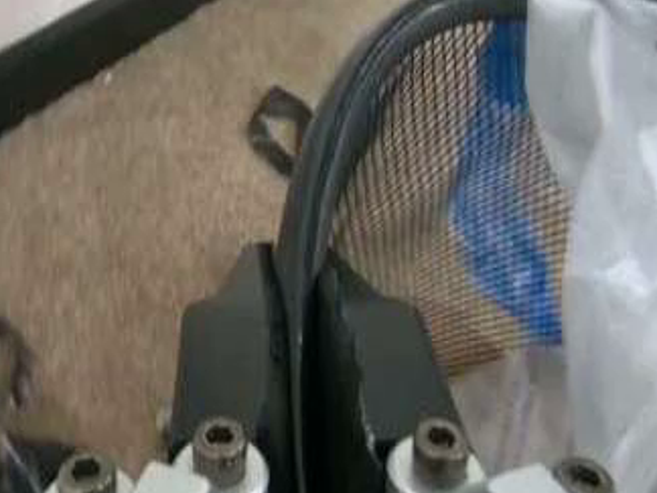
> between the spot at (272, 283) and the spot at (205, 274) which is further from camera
the spot at (205, 274)
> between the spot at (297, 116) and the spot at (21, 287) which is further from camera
the spot at (297, 116)
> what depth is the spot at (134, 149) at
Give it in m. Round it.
0.44 m
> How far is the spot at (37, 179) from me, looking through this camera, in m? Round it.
0.40 m
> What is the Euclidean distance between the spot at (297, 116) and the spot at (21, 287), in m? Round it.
0.24 m
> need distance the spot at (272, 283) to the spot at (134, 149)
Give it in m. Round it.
0.35 m
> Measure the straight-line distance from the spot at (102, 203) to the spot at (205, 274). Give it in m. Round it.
0.08 m
